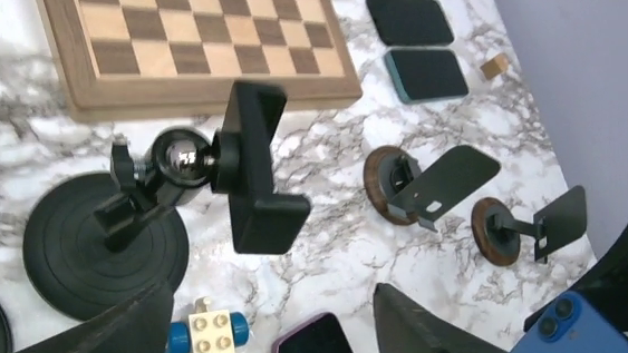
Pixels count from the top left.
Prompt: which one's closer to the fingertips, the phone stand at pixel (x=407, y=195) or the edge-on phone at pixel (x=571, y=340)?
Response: the edge-on phone

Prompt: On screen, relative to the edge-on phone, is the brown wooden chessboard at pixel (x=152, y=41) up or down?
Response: up

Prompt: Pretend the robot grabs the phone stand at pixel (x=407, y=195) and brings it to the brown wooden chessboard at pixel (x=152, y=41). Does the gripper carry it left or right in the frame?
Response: left

